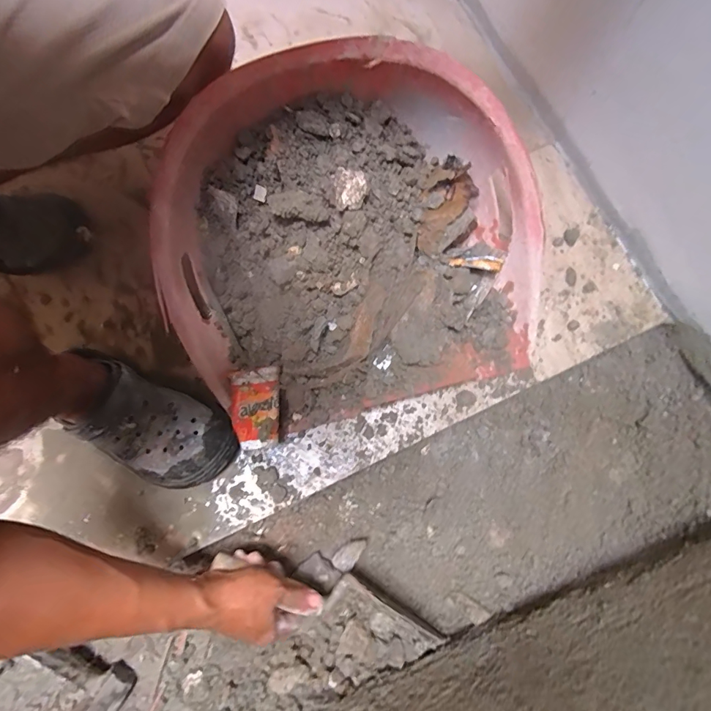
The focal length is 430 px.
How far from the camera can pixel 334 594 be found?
0.51m

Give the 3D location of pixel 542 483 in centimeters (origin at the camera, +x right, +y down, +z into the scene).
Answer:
(25.3, 17.3, 59.6)

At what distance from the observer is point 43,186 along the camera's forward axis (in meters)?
0.60

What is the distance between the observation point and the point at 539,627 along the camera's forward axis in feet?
1.54

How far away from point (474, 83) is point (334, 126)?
15.9 centimetres

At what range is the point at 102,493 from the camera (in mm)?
536

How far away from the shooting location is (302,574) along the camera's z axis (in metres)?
0.55

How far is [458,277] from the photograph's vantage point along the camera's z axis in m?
0.53

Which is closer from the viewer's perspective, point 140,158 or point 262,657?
point 262,657

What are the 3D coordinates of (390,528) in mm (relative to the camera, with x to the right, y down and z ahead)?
(45, 225, 574)

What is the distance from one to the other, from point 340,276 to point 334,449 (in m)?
0.21

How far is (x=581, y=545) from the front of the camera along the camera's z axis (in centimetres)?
57.5

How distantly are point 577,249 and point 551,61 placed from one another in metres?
0.25

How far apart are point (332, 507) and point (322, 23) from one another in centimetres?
71.9

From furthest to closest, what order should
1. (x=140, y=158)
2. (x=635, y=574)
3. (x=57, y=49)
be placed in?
(x=140, y=158) > (x=635, y=574) > (x=57, y=49)

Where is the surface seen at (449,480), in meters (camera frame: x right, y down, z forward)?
(0.127, 0.168, 0.592)

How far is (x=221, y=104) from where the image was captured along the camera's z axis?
450mm

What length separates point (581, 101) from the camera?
544mm

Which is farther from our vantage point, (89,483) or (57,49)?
(89,483)

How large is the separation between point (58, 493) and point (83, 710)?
0.795ft

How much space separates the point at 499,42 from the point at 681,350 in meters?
0.51

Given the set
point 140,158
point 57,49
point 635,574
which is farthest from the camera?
point 140,158

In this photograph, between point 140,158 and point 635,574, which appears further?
point 140,158
